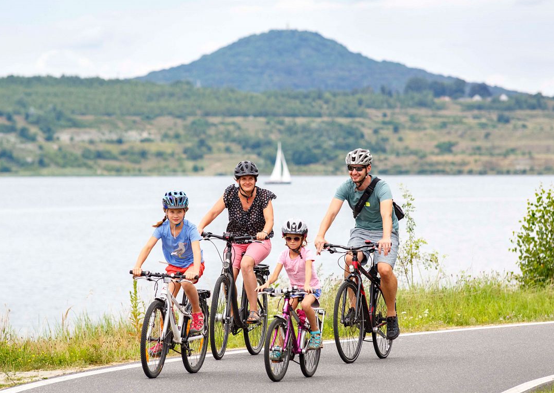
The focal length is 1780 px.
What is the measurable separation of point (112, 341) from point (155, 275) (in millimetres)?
6128

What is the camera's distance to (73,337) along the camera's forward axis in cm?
2505

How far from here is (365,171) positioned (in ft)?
62.0

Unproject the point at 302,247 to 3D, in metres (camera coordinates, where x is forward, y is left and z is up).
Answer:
(17.92, -0.26, -0.52)

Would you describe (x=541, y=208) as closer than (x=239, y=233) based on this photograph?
No

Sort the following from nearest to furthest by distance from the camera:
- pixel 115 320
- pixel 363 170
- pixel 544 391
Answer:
pixel 544 391
pixel 363 170
pixel 115 320

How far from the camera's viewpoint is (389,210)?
18.6 m

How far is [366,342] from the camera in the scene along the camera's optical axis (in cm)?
2199

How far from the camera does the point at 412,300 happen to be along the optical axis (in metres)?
29.0

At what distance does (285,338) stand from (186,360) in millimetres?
1257

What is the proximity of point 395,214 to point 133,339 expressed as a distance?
5.19 meters

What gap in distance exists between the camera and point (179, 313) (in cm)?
1735

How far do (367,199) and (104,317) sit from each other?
9360 mm

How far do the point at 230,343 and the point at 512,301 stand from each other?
7.50m

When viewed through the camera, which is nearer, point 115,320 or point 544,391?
point 544,391

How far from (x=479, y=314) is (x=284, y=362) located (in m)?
10.0

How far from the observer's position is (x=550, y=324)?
958 inches

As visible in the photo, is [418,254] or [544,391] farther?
[418,254]

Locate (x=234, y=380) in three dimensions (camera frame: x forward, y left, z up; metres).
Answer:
(16.86, 0.40, -1.75)

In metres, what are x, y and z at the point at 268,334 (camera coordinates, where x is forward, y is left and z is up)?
(15.97, 0.08, -1.24)

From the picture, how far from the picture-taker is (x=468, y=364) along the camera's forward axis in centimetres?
1852

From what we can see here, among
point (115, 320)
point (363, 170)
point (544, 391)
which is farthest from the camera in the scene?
point (115, 320)

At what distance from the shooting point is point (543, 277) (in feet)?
106
